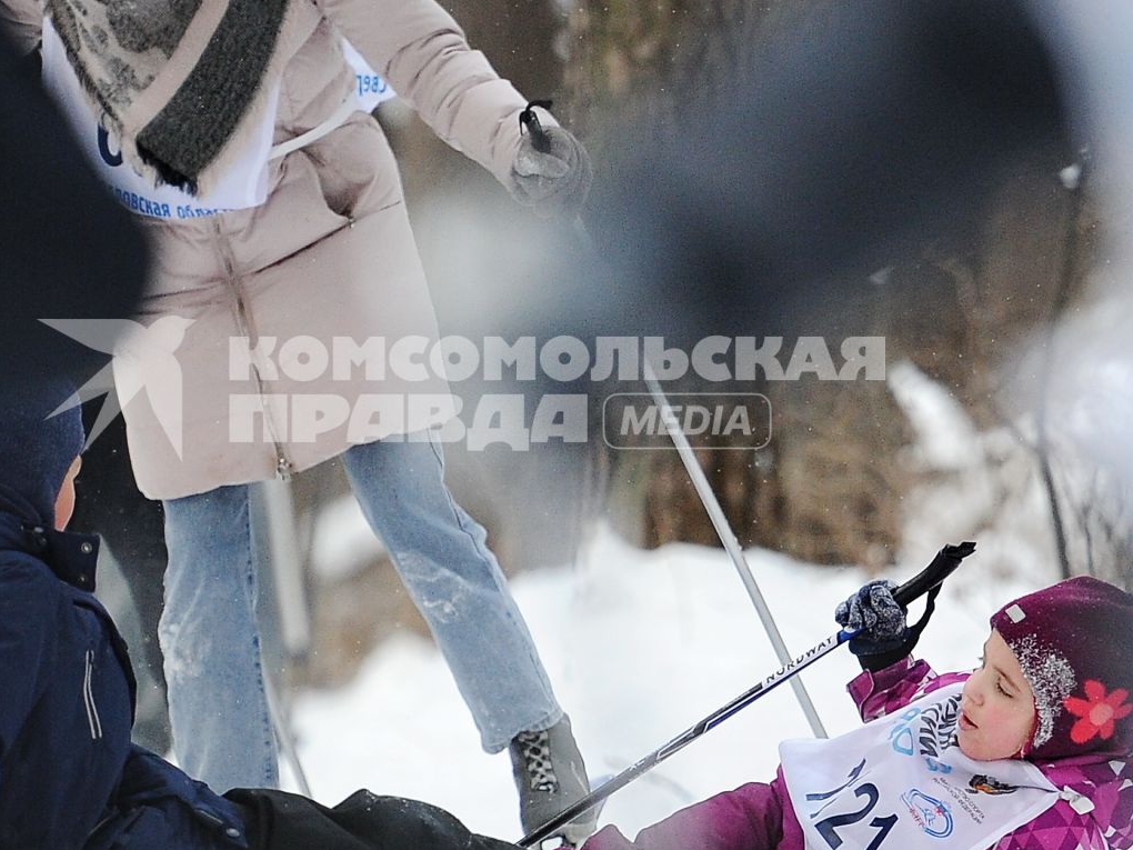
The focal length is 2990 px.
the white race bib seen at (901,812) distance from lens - 4.3 m.
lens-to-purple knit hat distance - 4.2 m.
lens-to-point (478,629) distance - 4.4 m.
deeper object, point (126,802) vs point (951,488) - Point (951,488).
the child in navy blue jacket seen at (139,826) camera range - 3.9 m.
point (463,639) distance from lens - 4.4 m.
